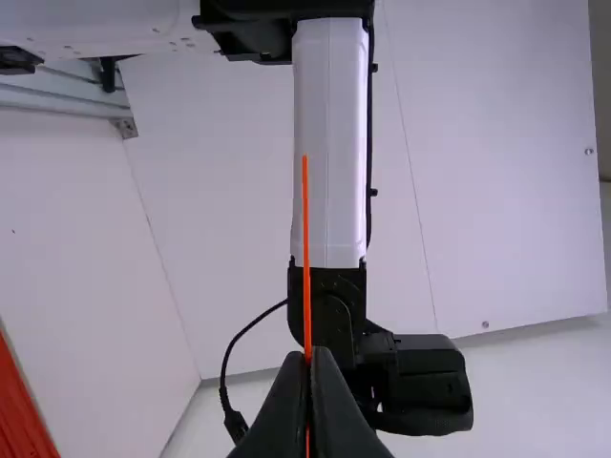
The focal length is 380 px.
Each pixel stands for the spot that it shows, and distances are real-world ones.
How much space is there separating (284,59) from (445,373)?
0.288 m

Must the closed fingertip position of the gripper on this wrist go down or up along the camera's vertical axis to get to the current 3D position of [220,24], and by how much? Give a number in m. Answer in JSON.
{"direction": "up", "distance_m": 0.188}

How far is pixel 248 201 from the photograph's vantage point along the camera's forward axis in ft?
2.760

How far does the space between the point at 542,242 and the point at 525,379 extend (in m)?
0.298

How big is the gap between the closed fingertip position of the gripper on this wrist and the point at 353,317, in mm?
174

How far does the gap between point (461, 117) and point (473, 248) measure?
0.942ft

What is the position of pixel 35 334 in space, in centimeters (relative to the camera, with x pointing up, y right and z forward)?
(-13.9, -37.3, 51.0)

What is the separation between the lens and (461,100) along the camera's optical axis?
2.515 feet

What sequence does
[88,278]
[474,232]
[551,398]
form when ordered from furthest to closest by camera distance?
[474,232], [551,398], [88,278]

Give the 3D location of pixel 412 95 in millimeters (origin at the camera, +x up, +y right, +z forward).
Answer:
(284, 219, 769)

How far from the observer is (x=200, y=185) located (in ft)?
2.748

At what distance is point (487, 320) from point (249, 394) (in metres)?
0.593

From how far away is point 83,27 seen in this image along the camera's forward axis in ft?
0.941

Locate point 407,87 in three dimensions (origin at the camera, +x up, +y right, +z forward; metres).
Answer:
(0.300, 0.206, 0.765)

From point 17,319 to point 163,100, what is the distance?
0.510 m

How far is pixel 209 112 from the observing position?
0.799 meters

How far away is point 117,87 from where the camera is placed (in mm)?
771

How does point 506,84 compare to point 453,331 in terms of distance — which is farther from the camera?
point 453,331

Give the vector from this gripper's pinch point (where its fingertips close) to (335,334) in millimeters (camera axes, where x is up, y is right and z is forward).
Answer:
(-36, 19, 167)

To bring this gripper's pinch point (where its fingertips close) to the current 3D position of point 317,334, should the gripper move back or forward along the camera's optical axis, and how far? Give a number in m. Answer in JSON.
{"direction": "forward", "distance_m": 0.168}

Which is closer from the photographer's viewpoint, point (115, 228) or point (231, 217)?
point (115, 228)

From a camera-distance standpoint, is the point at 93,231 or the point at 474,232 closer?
the point at 93,231

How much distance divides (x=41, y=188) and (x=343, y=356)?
1.821 feet

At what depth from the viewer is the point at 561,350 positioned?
80.5 centimetres

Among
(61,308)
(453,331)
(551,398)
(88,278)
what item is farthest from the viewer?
(453,331)

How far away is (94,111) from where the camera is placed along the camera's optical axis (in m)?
0.681

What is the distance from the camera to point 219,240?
86.7 cm
